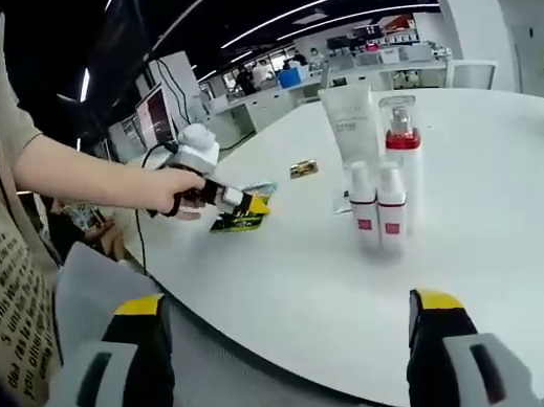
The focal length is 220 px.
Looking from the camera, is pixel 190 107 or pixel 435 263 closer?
pixel 435 263

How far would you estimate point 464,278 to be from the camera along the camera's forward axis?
0.158m

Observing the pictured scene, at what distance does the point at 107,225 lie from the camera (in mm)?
1423

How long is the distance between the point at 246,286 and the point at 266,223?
131mm

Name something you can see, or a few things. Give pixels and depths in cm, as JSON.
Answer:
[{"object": "white tube", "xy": [352, 120], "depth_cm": 22.0}, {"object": "red collar", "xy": [404, 140], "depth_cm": 18.5}, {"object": "sachet", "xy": [237, 221], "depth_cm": 42.8}]

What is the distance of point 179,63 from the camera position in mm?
3671

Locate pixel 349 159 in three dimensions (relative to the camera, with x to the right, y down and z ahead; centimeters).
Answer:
(9.2, -5.3, 24.9)

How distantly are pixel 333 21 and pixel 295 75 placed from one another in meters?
2.851

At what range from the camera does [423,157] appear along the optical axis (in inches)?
14.21

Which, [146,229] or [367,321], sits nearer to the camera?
[367,321]

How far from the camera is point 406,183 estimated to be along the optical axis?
203 mm

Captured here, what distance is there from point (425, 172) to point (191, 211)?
427mm

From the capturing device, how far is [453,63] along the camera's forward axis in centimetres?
61.3

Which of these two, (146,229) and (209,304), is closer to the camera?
(209,304)

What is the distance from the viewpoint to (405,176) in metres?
0.200

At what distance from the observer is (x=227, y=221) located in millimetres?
442

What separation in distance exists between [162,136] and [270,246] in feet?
2.138

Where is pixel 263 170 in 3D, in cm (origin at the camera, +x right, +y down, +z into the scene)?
(-2.3, -9.2, 60.0)
